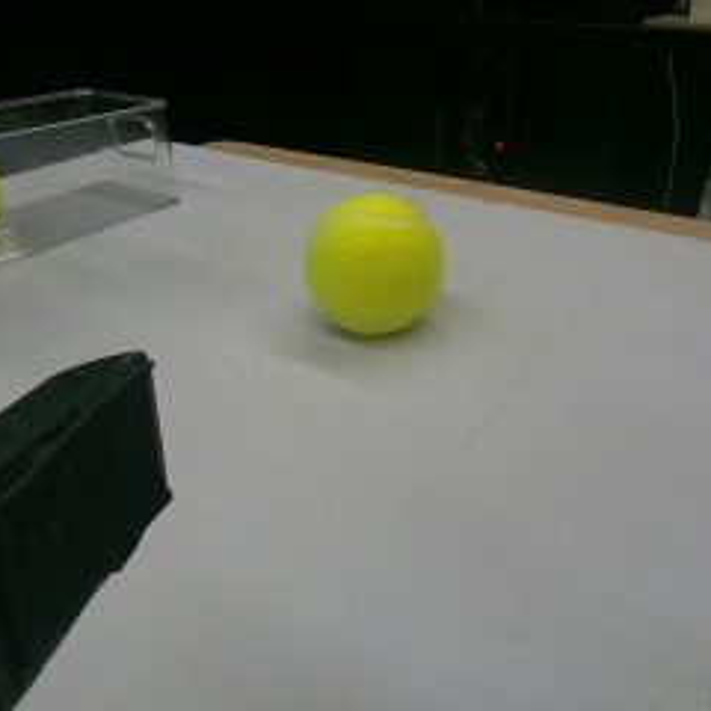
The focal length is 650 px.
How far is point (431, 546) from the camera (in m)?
0.203
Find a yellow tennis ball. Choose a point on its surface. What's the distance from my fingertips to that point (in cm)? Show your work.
Where the fingertips would meet: pixel (473, 393), depth ≈ 11.2 cm
Yellow tennis ball: pixel (374, 262), depth ≈ 27.7 cm
Forward = object depth - fingertip depth = 27.7 - 11.2 = 16.5 cm
Right of the fingertips ≈ -2.9 cm
Down from the fingertips ≈ -4.6 cm
Total distance = sqrt(forward^2 + right^2 + down^2) = sqrt(16.5^2 + (-2.9)^2 + (-4.6)^2) = 17.4 cm
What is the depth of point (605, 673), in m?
0.167
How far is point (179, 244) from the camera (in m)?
0.416
